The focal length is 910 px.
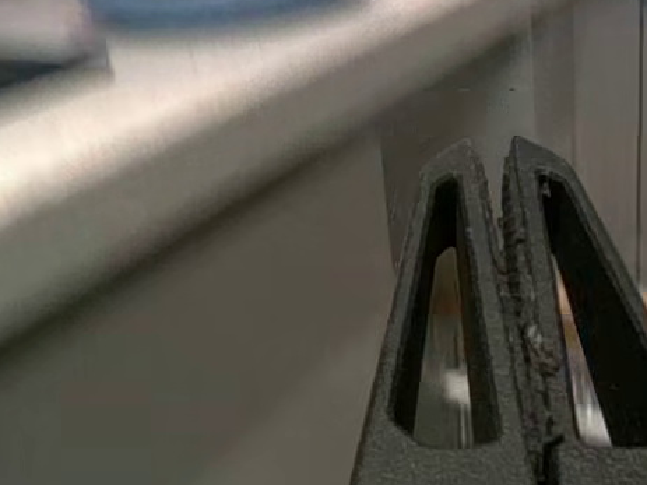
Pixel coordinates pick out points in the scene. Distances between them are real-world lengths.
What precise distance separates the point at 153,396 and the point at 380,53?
210mm

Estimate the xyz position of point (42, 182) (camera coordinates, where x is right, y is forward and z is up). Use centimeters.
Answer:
(-9.2, 31.4, 2.0)

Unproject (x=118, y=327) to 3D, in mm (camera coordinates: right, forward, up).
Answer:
(-83, 390, -35)

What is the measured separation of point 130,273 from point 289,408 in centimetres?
16.2

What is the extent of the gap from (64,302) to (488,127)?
0.55 metres

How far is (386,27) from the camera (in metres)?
0.49

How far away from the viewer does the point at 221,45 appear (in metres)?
0.46

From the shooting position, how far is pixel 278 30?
482mm

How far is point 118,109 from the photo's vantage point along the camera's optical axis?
369mm

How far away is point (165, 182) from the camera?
0.36 m

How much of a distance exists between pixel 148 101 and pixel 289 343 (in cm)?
18.1

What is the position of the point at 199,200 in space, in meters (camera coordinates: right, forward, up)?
(-0.050, 0.382, 0.017)

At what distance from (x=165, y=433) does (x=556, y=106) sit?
55.4 centimetres

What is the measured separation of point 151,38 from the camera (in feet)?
1.59

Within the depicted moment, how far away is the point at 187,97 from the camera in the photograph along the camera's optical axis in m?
0.38

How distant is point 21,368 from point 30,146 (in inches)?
3.21

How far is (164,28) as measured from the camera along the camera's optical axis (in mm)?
504

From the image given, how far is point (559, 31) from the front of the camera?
0.81 m
